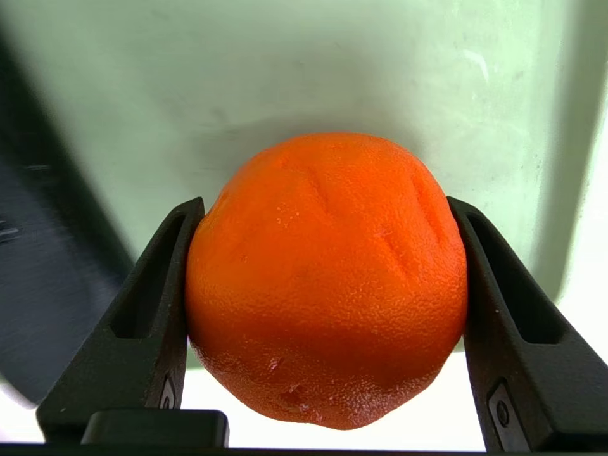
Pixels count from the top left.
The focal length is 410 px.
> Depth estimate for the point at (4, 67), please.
approximately 0.113 meters
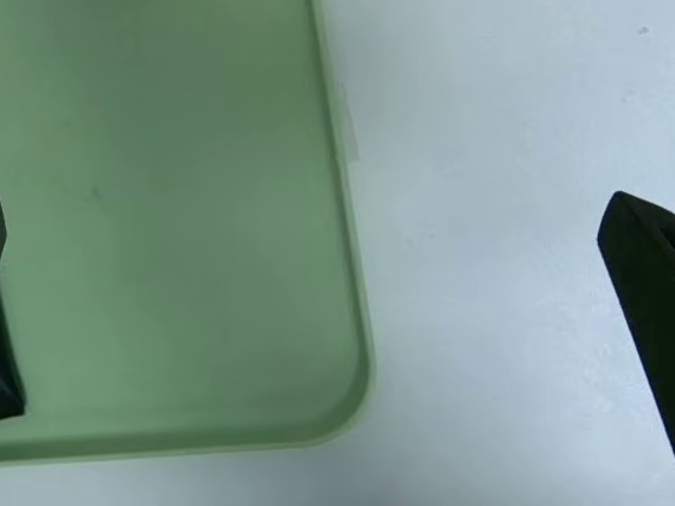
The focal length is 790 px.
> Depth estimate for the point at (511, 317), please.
approximately 0.314 meters
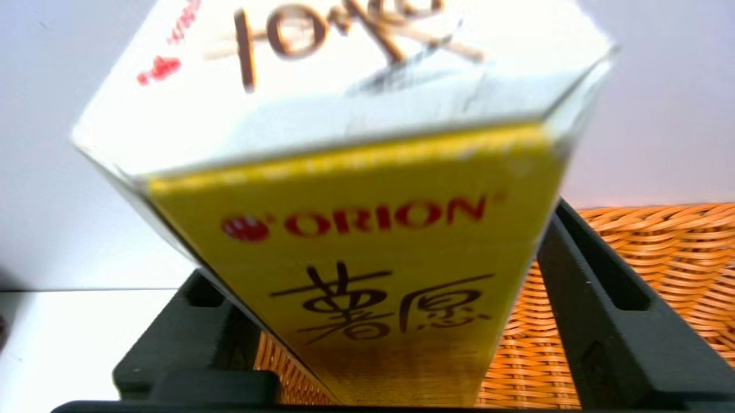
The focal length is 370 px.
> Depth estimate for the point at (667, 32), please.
approximately 0.135 meters
